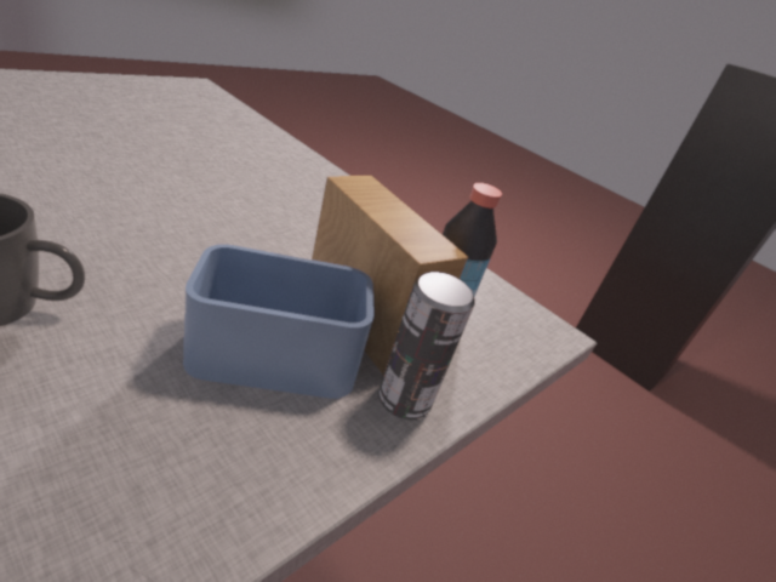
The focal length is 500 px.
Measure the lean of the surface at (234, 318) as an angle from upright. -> 0 degrees
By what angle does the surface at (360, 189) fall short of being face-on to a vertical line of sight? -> 0 degrees
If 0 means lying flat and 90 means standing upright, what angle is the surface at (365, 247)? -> 90 degrees
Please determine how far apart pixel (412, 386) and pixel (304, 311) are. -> 15 cm
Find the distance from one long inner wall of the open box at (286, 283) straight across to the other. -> 8 cm
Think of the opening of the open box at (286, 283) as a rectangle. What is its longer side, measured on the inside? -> 15 cm
